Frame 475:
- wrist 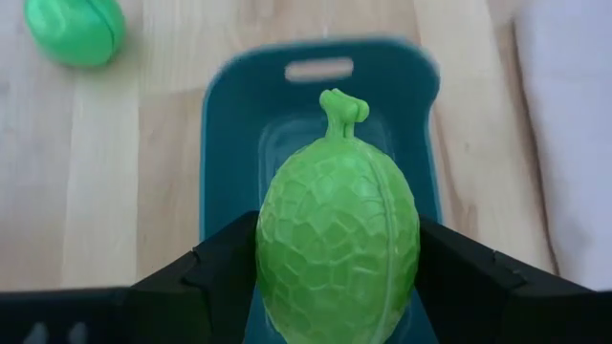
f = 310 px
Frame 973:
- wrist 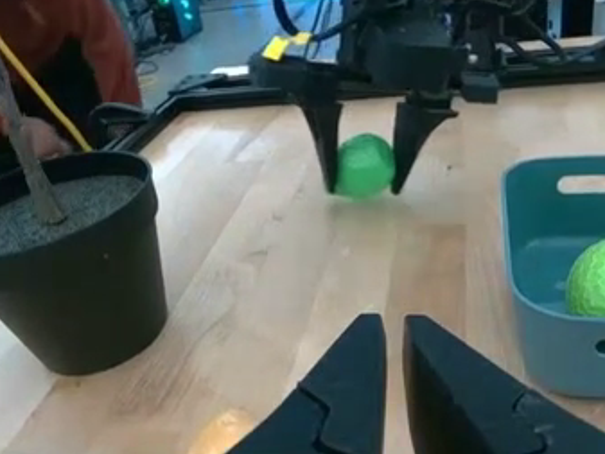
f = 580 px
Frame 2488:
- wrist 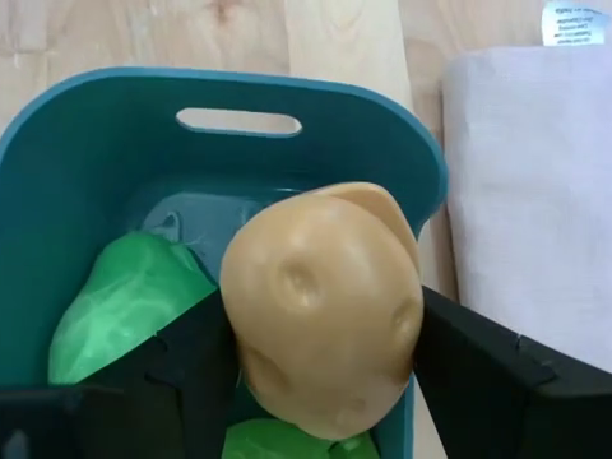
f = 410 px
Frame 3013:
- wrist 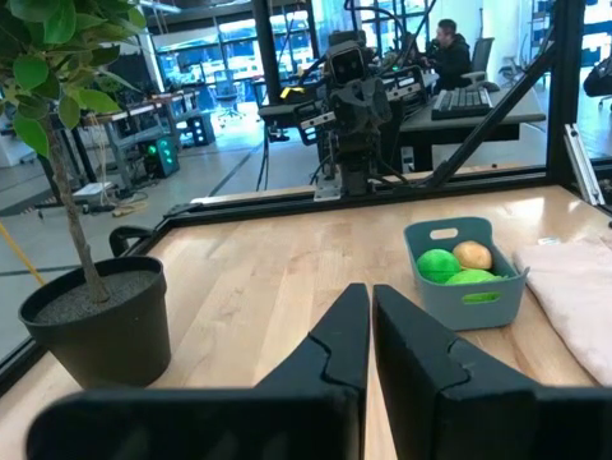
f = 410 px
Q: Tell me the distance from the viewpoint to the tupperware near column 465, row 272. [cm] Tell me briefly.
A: Around 39.8 cm.
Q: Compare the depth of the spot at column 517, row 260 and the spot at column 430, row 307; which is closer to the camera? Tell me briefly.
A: The spot at column 430, row 307 is nearer.
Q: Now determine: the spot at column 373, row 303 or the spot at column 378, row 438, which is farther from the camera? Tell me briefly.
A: The spot at column 378, row 438 is further.
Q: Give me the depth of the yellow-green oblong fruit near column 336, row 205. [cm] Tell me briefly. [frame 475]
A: The camera is 7.5 cm from the yellow-green oblong fruit near column 336, row 205.
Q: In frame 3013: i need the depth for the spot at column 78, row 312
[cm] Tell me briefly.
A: Roughly 37.5 cm from the viewpoint.
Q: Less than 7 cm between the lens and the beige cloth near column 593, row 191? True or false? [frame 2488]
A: False.
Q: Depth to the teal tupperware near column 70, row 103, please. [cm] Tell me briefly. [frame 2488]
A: Depth: 9.5 cm.
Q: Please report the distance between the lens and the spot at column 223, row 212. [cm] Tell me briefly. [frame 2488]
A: Its depth is about 14.1 cm.
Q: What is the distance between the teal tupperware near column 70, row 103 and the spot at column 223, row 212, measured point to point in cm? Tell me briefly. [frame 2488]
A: My estimate is 5.9 cm.
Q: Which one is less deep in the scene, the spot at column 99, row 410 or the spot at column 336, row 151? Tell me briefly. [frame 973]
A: Closer: the spot at column 99, row 410
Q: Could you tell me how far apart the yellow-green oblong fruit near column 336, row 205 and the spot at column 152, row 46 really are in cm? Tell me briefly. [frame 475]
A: Around 19.2 cm, point to point.
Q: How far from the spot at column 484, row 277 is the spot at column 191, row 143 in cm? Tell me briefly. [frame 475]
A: My estimate is 16.9 cm.
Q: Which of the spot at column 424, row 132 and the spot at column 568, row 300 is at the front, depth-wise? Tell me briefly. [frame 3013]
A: It's the spot at column 568, row 300.
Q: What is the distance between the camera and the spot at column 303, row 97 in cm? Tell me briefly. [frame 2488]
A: I'd say 9.7 cm.
